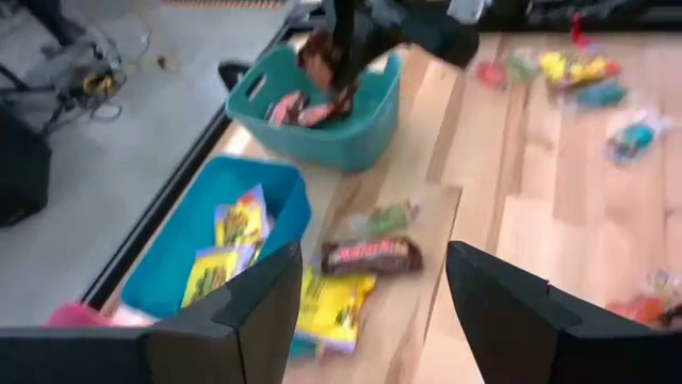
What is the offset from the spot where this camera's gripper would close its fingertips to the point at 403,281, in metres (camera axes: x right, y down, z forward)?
(0.047, 0.064, 0.224)

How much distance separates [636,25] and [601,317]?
0.545 meters

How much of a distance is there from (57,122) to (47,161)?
1.536ft

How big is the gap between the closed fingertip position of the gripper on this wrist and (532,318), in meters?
0.051

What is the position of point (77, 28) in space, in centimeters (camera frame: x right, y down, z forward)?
(-230.6, -144.2, 295.1)

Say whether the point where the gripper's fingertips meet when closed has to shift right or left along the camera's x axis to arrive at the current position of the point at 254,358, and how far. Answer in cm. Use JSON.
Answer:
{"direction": "left", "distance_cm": 2.7}

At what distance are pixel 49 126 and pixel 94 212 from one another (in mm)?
1090

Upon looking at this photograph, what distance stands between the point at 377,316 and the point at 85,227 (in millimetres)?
1944

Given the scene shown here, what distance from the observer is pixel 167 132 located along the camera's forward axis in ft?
6.679

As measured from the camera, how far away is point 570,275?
0.300 metres

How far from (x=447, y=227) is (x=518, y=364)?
29.2 cm

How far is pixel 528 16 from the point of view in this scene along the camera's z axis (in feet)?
1.580

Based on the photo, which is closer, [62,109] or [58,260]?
[58,260]

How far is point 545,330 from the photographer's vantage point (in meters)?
0.062

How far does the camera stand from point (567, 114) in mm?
395

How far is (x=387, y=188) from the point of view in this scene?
1.308ft

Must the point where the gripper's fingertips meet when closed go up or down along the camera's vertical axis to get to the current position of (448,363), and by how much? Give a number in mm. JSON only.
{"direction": "down", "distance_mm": 121}

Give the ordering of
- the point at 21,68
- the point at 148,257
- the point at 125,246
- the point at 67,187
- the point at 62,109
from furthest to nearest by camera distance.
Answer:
1. the point at 21,68
2. the point at 62,109
3. the point at 67,187
4. the point at 125,246
5. the point at 148,257

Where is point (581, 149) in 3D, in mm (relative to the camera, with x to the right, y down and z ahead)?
(254, -48, 366)

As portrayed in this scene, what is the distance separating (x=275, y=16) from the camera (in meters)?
2.526

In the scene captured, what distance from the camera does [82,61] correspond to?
2.722m

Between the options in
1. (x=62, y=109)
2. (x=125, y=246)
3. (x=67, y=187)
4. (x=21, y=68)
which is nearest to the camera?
(x=125, y=246)

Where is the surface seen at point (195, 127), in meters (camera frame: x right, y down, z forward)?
(-0.862, -0.393, 1.996)

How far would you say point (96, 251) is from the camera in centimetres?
162.0

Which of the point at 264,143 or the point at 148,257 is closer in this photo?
the point at 148,257

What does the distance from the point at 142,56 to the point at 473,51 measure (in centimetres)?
312.2
